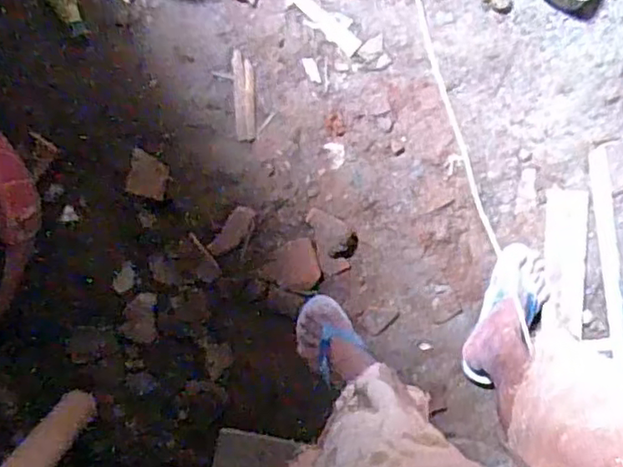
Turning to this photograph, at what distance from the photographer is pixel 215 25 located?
3.348 feet

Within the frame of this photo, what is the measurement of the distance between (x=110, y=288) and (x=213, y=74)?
0.390 m

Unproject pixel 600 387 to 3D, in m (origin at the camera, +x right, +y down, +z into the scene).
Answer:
(0.270, 0.144, 0.592)

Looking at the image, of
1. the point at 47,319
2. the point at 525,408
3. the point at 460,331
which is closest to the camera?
the point at 525,408

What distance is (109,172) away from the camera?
3.371 feet

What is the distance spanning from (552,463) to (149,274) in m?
0.710

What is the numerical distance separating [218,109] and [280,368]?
1.468 feet

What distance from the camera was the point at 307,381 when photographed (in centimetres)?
107.9

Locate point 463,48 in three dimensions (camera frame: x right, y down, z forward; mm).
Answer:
(252, -307, 1054)

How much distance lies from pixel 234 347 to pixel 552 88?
701mm

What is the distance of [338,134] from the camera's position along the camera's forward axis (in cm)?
106.1

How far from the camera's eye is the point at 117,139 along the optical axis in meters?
1.020

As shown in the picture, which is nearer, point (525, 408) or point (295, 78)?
point (525, 408)

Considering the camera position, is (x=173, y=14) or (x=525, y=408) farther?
(x=173, y=14)

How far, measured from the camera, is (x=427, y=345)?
1.107 metres

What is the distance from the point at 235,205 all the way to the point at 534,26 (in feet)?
1.905

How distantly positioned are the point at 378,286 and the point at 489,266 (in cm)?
19.1

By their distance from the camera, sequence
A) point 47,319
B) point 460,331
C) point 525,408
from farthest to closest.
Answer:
point 460,331 > point 47,319 > point 525,408

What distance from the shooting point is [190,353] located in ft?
3.544

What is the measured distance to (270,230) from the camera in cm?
106.8

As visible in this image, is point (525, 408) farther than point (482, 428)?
No

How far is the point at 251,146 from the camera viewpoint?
105.0cm

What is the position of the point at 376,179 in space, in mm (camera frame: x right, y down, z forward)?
(108, -91, 1060)
